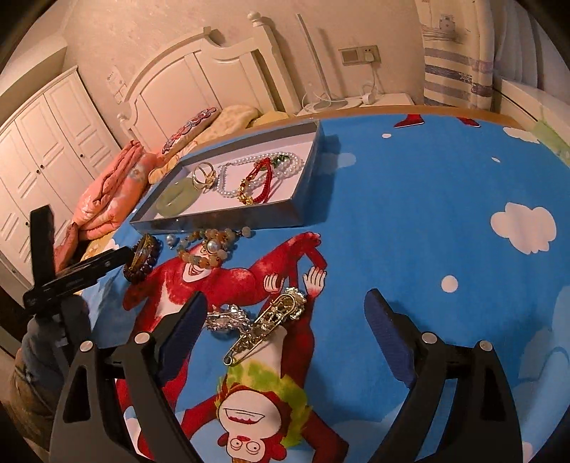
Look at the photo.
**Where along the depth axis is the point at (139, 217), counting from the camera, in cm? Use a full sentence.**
From the lens, the point at (139, 217) is about 31.3 centimeters away.

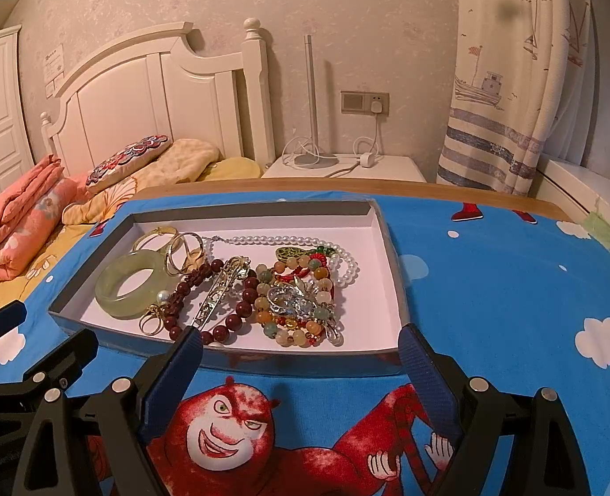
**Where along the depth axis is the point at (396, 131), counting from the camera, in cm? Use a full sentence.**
From the lens, the point at (396, 131) is about 92.5 centimeters away.

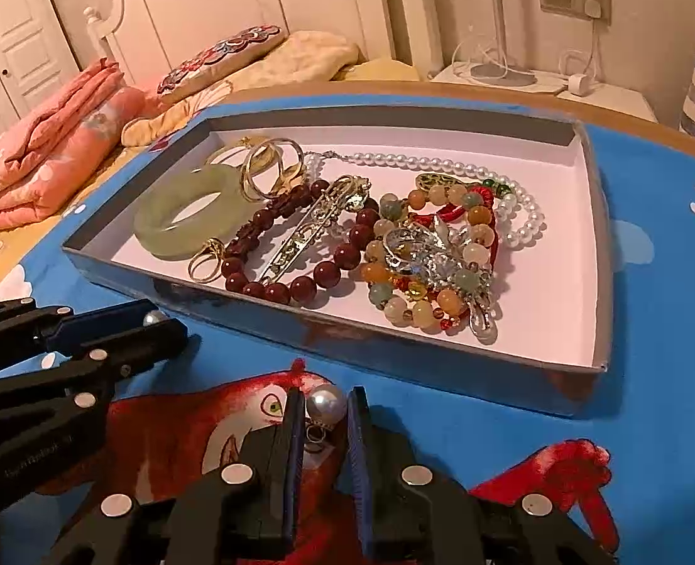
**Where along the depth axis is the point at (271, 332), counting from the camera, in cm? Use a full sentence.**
From the lens, the point at (271, 332) is about 15.2 centimeters away.

